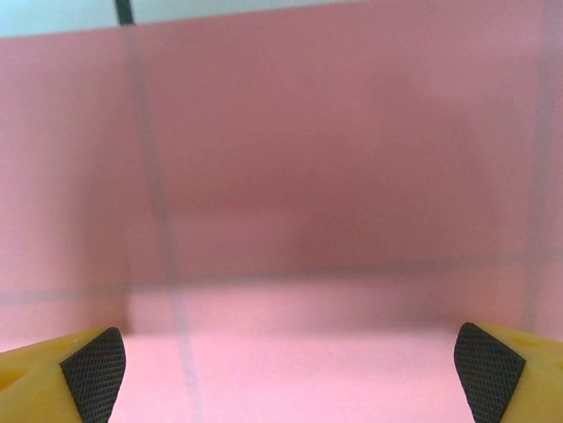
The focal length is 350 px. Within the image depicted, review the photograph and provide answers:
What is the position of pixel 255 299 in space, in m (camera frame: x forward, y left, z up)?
(0.100, 0.007, -0.024)

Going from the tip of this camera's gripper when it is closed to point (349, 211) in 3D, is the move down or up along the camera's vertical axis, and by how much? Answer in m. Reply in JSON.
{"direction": "up", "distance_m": 0.035}

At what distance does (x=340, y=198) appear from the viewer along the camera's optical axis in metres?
0.093

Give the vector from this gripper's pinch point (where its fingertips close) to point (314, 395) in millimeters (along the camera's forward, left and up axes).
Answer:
(14, -8, -21)

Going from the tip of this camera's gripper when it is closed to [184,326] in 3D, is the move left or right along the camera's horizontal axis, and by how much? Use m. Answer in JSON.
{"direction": "left", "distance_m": 0.031}

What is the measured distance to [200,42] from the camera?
8.4 cm

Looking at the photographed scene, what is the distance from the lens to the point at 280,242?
0.096 m

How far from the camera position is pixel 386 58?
0.084 metres

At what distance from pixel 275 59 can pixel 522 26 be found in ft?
0.195

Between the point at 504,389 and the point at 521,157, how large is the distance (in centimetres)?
5.6

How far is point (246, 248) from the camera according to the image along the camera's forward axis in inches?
3.80

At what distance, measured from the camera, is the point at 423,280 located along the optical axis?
9.8 centimetres

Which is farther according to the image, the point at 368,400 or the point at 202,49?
the point at 368,400

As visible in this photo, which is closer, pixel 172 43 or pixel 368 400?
pixel 172 43

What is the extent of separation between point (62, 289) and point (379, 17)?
11.3cm

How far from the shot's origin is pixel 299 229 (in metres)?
0.095

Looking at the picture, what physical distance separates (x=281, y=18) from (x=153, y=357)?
0.331 feet

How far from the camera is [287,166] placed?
9.1cm

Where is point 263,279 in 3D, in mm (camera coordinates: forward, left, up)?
(98, 5, -18)

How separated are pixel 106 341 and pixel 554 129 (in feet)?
0.410

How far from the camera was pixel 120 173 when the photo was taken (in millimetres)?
92

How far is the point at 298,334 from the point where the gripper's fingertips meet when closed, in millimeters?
10

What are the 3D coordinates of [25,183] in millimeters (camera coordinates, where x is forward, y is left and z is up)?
(93, 70, 9)

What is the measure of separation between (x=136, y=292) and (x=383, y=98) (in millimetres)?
86
